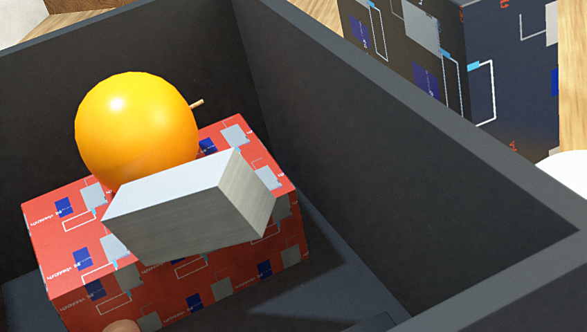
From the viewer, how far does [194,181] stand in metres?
0.394

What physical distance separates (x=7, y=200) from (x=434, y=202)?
333mm

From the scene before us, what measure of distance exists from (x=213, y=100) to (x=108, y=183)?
14.5cm

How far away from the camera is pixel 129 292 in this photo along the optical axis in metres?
0.461

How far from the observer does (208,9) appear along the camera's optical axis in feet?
1.763

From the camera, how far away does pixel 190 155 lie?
45.9 centimetres

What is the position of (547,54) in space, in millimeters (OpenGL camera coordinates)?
(156, 69, -459)

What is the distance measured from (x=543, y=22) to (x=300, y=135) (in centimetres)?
17.5

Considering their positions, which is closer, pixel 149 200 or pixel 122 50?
pixel 149 200

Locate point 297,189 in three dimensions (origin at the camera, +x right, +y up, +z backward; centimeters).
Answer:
(0.3, -1.8, -58.8)

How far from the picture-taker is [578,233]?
0.247 meters

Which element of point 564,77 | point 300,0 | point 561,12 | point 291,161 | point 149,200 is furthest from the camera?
point 300,0

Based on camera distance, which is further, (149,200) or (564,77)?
(564,77)

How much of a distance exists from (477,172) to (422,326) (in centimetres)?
9.1

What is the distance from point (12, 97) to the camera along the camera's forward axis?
50.8cm

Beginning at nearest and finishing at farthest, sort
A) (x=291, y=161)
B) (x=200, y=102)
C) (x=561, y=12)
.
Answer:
(x=200, y=102)
(x=291, y=161)
(x=561, y=12)

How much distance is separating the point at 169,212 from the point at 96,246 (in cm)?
8.5

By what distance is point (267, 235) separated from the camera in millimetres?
487

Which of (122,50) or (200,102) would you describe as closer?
(200,102)

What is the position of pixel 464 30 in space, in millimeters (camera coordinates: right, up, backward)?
(99, 78, -428)

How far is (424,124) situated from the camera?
326 millimetres

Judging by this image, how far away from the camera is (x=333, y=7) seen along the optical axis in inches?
34.28

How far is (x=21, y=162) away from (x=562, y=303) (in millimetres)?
407
